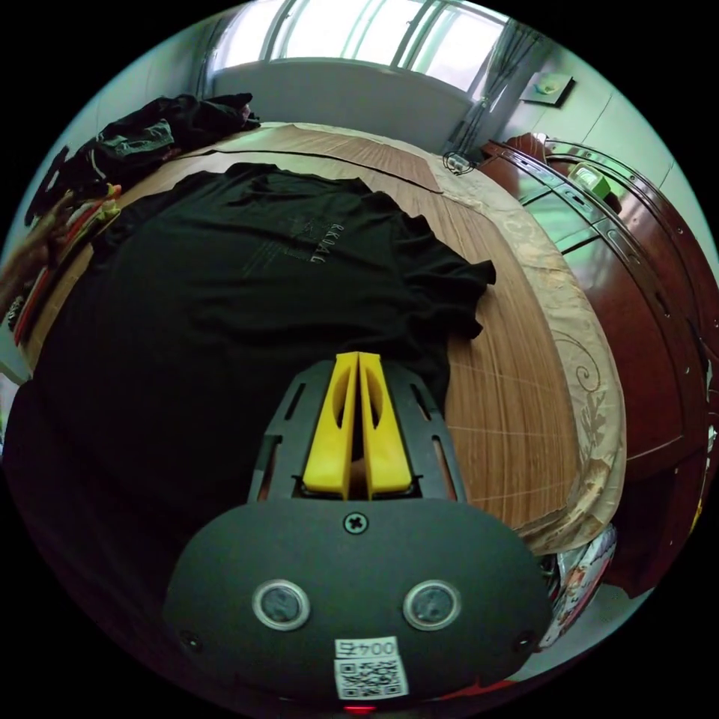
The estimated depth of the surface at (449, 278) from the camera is 0.259 meters.
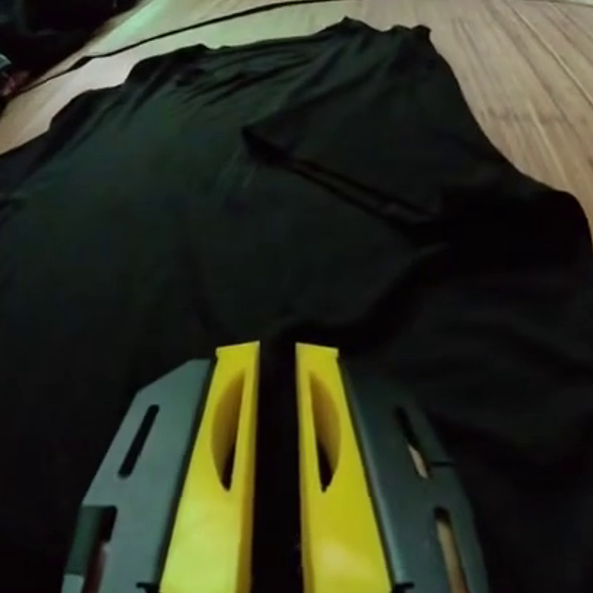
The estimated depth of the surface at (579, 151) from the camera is 0.255 meters.
